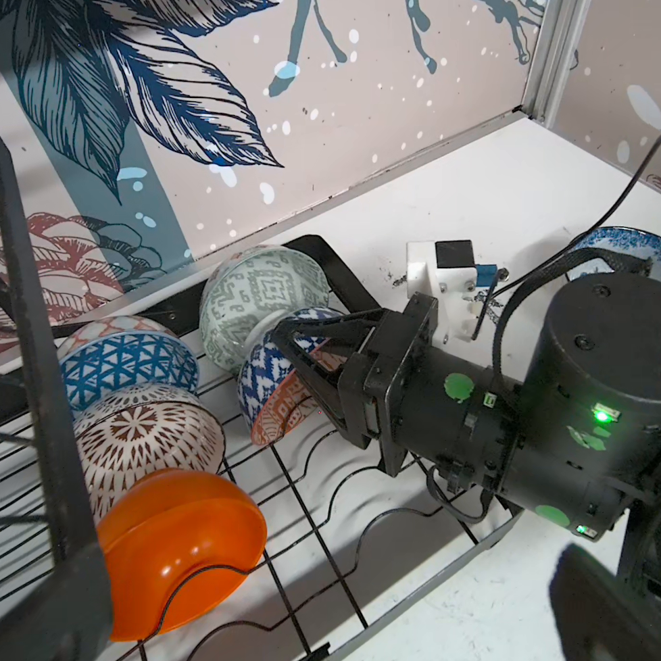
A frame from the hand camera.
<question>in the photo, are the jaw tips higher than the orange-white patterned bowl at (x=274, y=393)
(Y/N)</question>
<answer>N</answer>
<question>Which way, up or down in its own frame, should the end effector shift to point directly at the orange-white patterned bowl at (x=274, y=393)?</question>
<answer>down</answer>
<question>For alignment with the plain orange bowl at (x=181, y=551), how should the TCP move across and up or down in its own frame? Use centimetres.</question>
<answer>left 9.0 centimetres, down 17.7 centimetres</answer>
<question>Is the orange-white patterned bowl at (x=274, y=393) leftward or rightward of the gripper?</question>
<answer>left</answer>
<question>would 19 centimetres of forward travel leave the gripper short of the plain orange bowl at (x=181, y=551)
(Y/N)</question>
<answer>N</answer>
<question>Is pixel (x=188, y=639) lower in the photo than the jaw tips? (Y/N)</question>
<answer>Y</answer>
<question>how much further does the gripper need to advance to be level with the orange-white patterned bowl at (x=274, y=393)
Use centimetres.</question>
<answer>19.0 centimetres</answer>
